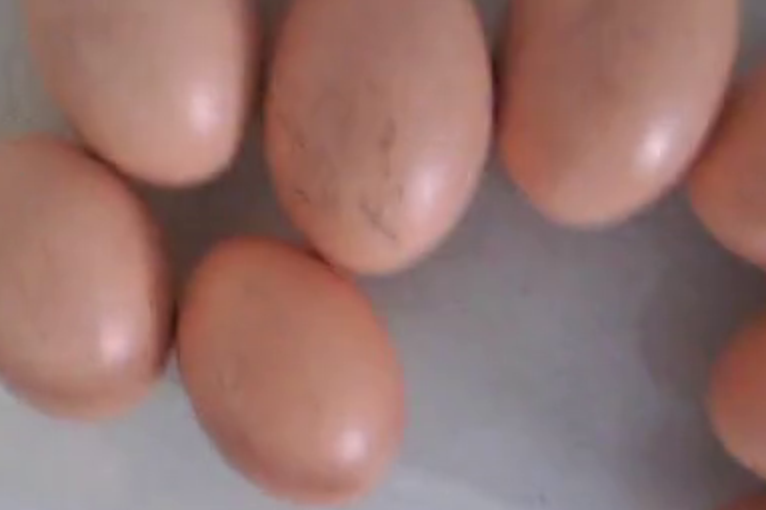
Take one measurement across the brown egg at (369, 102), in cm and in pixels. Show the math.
True size ≈ 4.0 cm
Edges: (267, 102), (491, 102)
Size in pixels = 491 - 267 = 224 px
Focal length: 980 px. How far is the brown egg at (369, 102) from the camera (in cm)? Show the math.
Depth = focal length · true size / size in pixels = 980 · 4.0 / 224 = 17.5 cm
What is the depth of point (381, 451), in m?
0.190
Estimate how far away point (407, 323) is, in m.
0.225
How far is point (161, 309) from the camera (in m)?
0.191
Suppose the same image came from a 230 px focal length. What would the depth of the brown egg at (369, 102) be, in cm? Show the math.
Depth = focal length · true size / size in pixels = 230 · 4.0 / 224 = 4.1 cm
